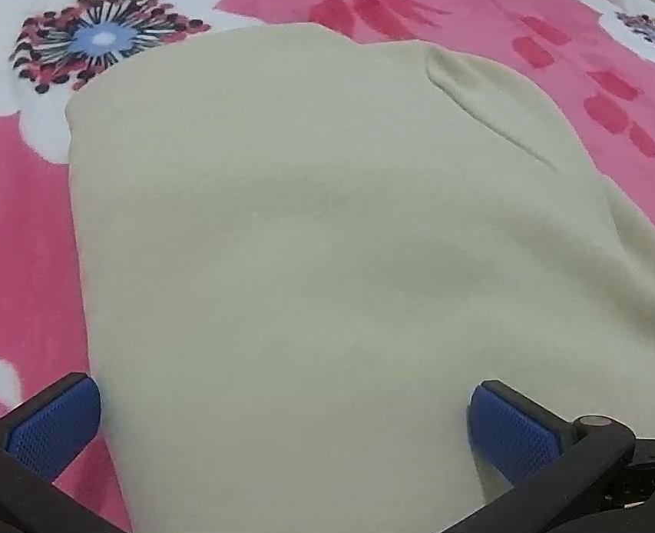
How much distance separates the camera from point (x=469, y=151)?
About 8.3 inches
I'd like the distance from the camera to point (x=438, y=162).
About 7.7 inches
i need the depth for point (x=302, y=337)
About 5.8 inches
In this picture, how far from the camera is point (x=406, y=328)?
About 6.2 inches
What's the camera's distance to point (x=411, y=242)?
About 6.8 inches
